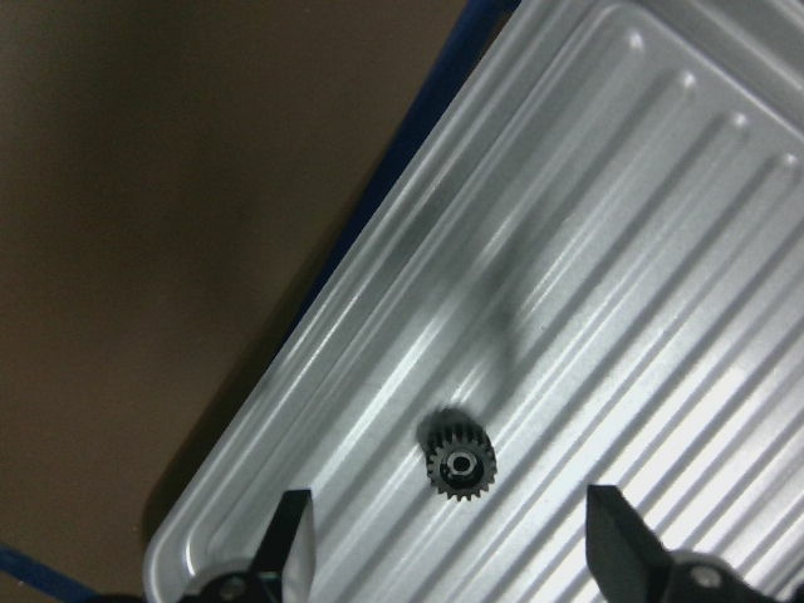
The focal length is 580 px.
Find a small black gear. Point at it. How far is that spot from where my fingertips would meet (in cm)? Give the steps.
Where the fingertips would meet: pixel (447, 511), depth ~ 16.0 cm
Small black gear: pixel (461, 461), depth ~ 18.1 cm
Forward = object depth - fingertip depth = 18.1 - 16.0 = 2.1 cm
Right of the fingertips ~ 0.6 cm
Down from the fingertips ~ -0.8 cm
Total distance = sqrt(forward**2 + right**2 + down**2) = sqrt(2.1**2 + 0.6**2 + (-0.8)**2) = 2.3 cm
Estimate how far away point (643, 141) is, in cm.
17.1
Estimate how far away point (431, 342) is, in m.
0.18
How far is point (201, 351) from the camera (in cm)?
18.7
